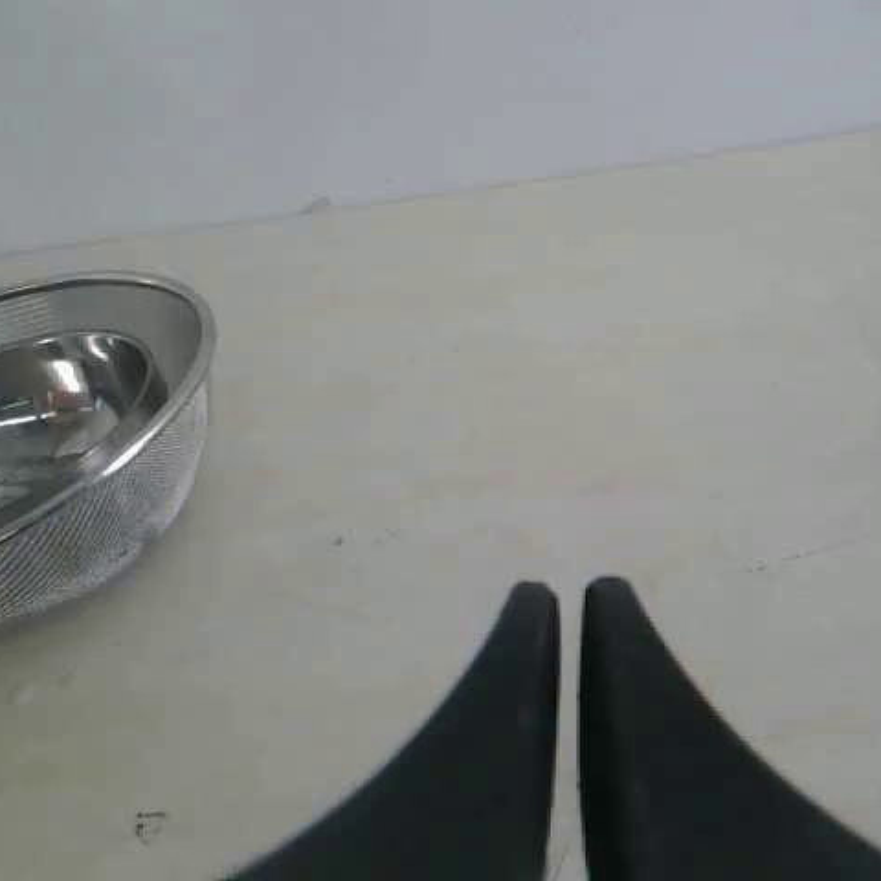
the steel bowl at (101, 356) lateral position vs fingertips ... Left 20.9 centimeters
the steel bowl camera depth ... 41.0 centimeters
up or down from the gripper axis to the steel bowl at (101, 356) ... Down
